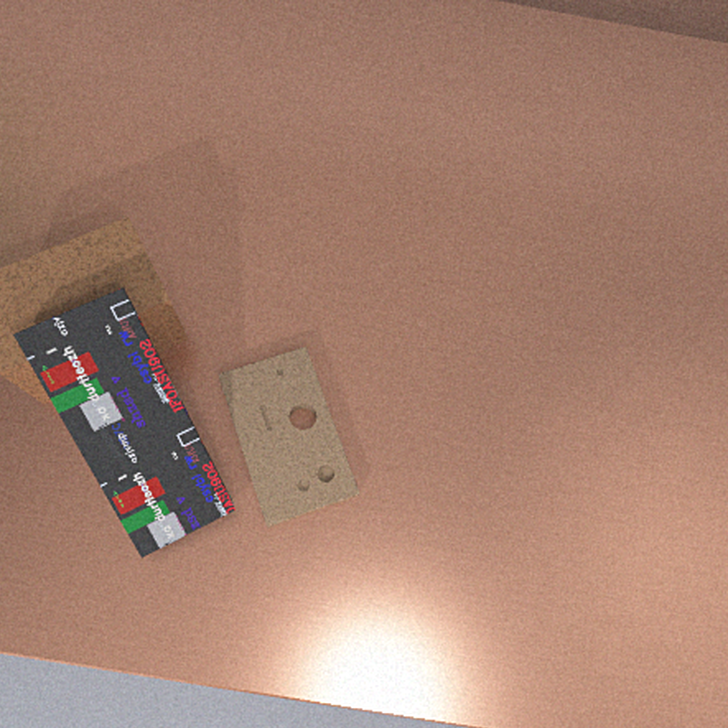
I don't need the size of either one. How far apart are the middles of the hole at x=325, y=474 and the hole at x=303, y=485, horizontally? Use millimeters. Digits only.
21
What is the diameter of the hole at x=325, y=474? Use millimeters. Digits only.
15
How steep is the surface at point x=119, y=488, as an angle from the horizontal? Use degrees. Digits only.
30
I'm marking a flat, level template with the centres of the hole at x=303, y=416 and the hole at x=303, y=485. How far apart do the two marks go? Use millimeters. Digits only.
60
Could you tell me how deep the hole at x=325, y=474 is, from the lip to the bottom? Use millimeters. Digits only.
6
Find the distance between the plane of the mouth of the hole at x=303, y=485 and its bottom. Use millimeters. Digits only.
4
